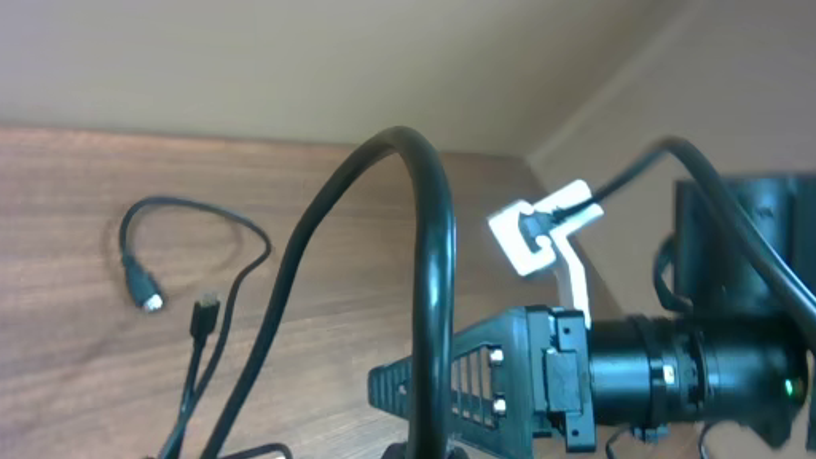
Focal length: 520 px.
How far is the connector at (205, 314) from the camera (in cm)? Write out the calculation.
True span ≈ 4.3 cm
Endpoints: (200, 340), (209, 294)
Span in the image = √((209 - 200)² + (340 - 294)²) = 47 px
Distance = focal length × true span / span in the image = 520 × 4.3 / 47 = 47.6 cm
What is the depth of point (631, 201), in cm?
85.0
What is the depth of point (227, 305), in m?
0.471
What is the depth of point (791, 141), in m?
0.688
